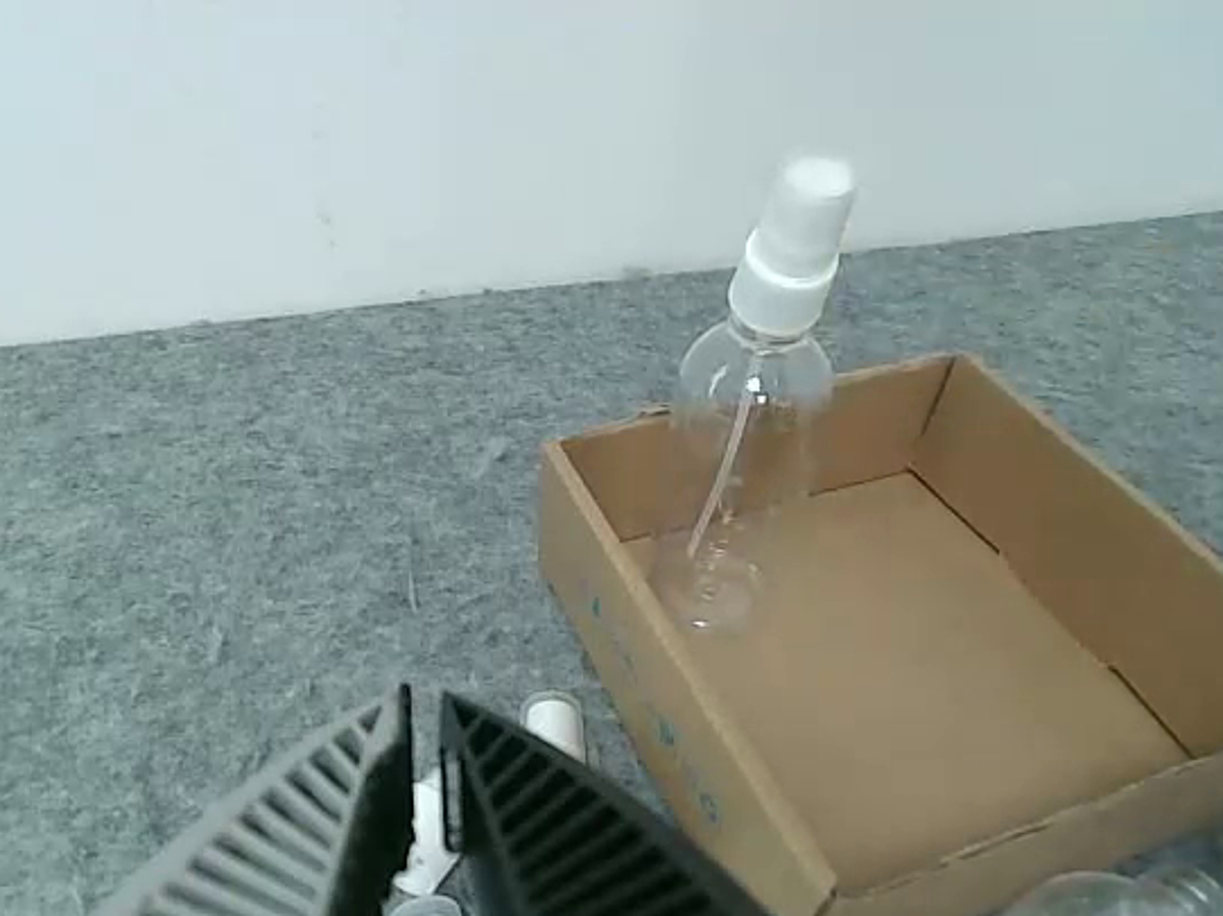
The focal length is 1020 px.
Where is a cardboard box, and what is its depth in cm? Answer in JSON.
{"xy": [656, 657], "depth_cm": 25.1}
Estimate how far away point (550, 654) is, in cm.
30.4
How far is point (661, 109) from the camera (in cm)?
41.4
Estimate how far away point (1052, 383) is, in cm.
41.5
